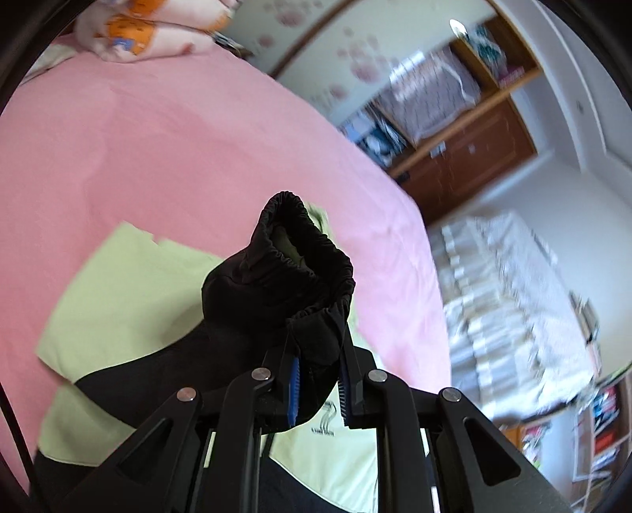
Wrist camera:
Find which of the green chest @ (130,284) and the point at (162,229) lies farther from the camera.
The point at (162,229) sits farther back.

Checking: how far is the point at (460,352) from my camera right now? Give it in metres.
The depth is 1.106 m.

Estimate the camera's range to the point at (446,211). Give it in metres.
Depth: 2.744 m.

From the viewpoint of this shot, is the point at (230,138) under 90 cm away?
Yes.

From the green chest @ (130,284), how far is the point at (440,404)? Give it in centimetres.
Just about 32.6 cm.

